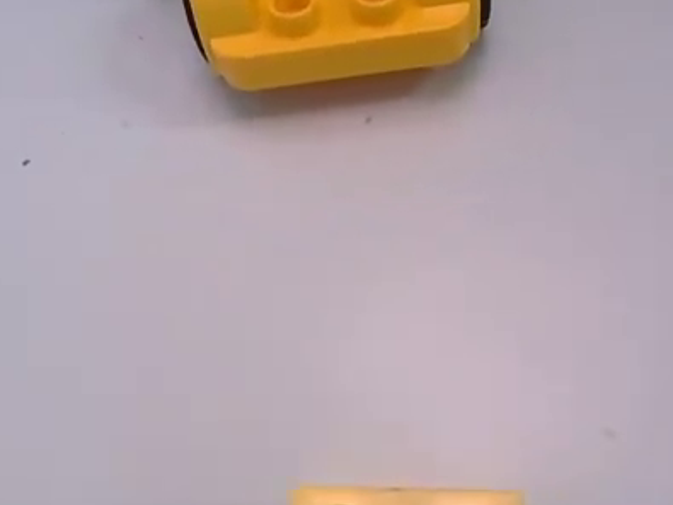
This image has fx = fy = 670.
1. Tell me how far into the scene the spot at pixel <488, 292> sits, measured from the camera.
Maybe 12.2 centimetres.
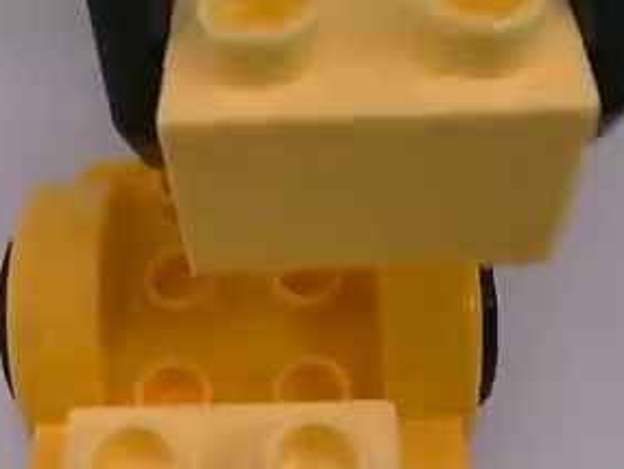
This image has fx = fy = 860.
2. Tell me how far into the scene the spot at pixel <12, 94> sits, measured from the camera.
Maybe 16.2 centimetres.
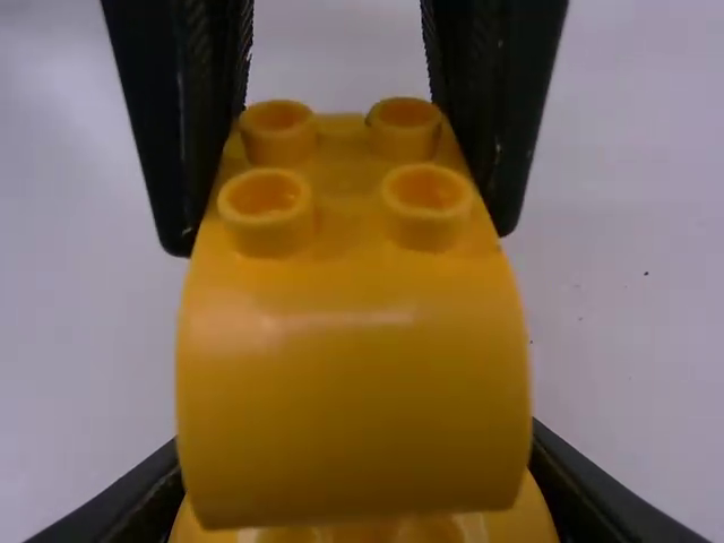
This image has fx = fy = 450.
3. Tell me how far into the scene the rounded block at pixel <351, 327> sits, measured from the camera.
Maybe 4.4 centimetres.
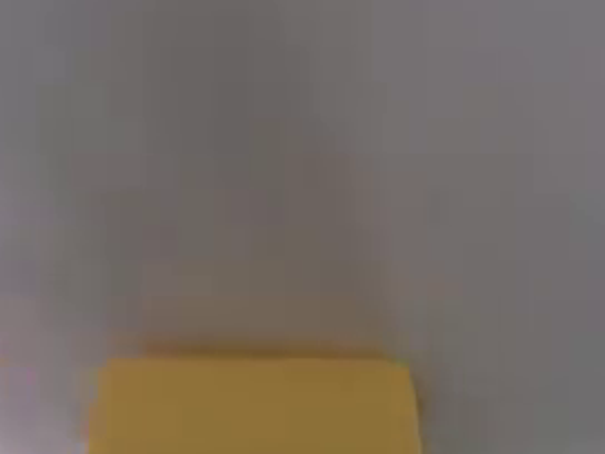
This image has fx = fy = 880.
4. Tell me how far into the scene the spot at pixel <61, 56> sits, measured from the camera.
Maybe 7.7 centimetres.
